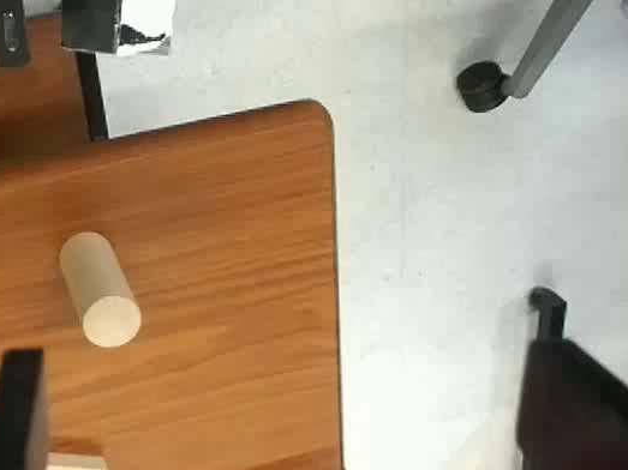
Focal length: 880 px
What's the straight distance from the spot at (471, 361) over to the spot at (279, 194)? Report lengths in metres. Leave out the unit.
1.24
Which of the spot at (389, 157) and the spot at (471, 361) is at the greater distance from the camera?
spot at (471, 361)
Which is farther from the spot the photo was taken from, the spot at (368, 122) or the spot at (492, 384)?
spot at (492, 384)
